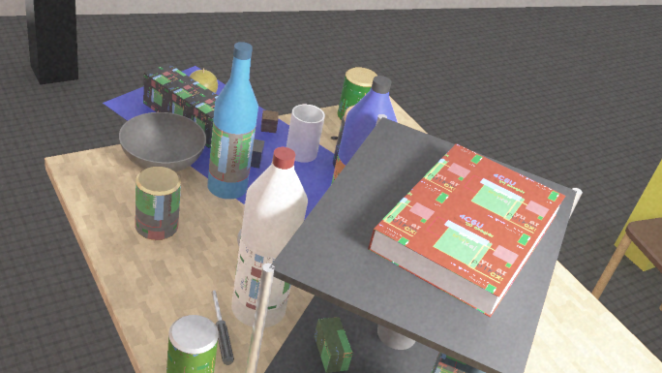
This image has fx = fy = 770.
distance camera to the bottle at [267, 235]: 1076 millimetres.
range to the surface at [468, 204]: 1016 millimetres.
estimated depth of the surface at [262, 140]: 1516 millimetres.
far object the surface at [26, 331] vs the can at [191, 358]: The surface at [26, 331].
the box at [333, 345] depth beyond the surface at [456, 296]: 201 millimetres.
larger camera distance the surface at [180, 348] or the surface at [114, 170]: The surface at [114, 170].
